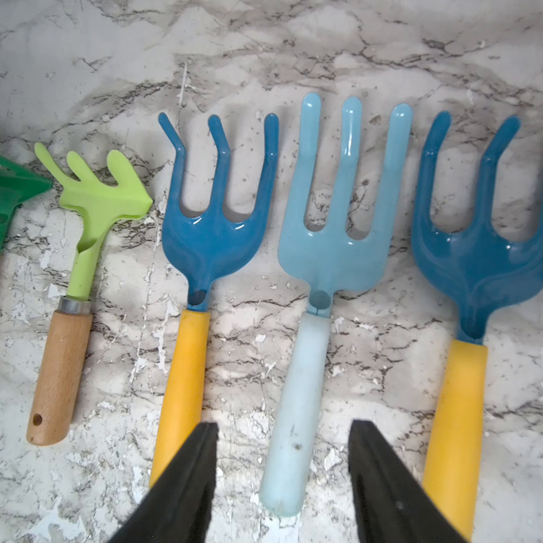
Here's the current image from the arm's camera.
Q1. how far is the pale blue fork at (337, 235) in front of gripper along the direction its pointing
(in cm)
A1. 10.5 cm

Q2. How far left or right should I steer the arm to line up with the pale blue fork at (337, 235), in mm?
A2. 36 mm to the right

